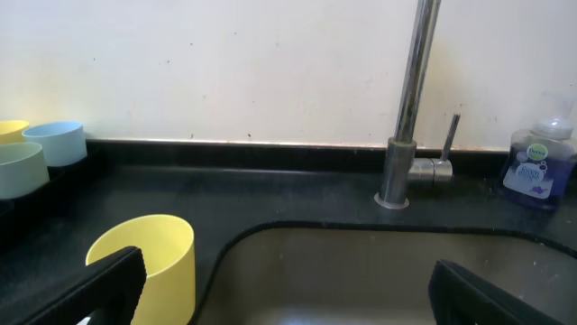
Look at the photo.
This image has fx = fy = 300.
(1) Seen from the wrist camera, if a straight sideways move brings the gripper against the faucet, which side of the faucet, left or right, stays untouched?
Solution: right
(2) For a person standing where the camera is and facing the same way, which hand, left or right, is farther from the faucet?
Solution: left
